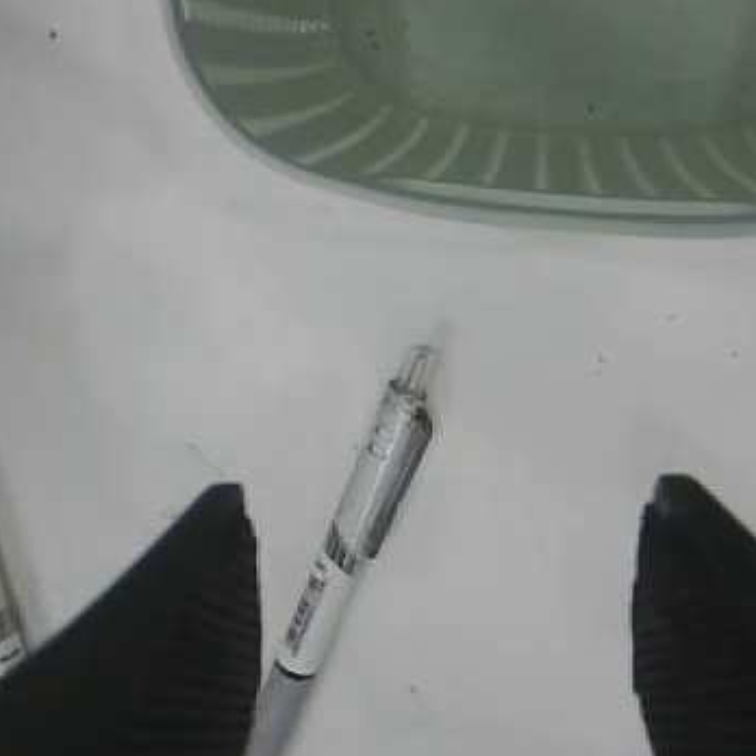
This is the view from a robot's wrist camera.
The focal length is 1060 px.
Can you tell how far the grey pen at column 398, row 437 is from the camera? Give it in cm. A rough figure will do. The depth is 28 cm.
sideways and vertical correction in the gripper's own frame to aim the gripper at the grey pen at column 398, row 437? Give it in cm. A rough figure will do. Move 1 cm left and 8 cm down.
